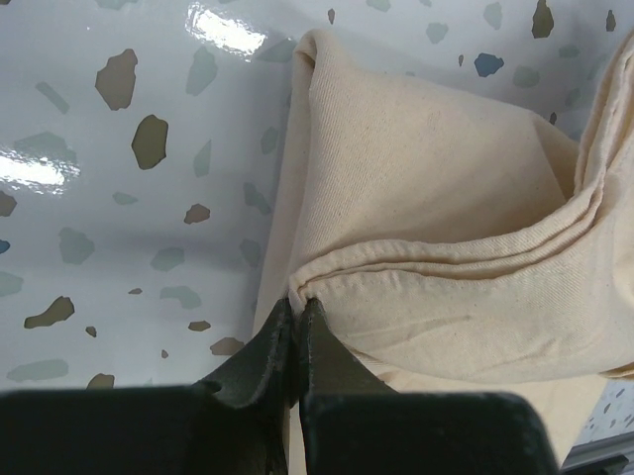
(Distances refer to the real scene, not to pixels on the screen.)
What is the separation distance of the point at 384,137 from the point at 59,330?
15.3cm

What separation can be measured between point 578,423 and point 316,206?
0.968 ft

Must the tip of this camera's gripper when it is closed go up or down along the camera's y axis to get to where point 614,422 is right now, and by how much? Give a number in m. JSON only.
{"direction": "down", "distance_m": 0.233}

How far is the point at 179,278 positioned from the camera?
0.172 metres

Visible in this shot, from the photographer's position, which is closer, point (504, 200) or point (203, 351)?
point (504, 200)

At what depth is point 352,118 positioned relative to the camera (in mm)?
130

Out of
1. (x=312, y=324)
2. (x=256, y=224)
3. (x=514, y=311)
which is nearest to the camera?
(x=312, y=324)

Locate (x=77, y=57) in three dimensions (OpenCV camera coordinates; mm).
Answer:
(-80, -60, 125)

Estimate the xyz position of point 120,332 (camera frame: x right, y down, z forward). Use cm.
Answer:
(-9.1, 4.1, 17.1)

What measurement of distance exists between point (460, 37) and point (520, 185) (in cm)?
7.6

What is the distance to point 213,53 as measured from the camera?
0.463 ft

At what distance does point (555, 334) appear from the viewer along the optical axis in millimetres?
163

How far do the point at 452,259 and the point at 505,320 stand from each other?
0.129 ft

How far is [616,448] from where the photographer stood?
57.8cm

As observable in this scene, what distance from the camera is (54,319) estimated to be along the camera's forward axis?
15.7cm

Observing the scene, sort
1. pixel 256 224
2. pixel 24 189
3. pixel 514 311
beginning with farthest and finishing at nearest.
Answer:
pixel 256 224 → pixel 514 311 → pixel 24 189

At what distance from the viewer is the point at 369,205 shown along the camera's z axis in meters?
0.139

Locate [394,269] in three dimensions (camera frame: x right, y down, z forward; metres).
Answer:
(0.026, 0.010, 0.140)

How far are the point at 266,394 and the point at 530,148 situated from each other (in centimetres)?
15.9

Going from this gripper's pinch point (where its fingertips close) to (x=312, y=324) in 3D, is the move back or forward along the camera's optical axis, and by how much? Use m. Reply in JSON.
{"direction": "back", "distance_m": 0.035}

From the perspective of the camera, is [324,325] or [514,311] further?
[514,311]

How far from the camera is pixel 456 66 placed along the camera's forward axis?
0.186 meters

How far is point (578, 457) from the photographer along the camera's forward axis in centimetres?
52.8

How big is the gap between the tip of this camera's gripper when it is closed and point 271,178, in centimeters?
5.9

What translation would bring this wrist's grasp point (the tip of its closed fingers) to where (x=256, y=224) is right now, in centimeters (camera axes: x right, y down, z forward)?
(-2.3, -3.2, 2.9)

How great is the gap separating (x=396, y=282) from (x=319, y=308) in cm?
3.0

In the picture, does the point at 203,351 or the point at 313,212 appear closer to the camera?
the point at 313,212
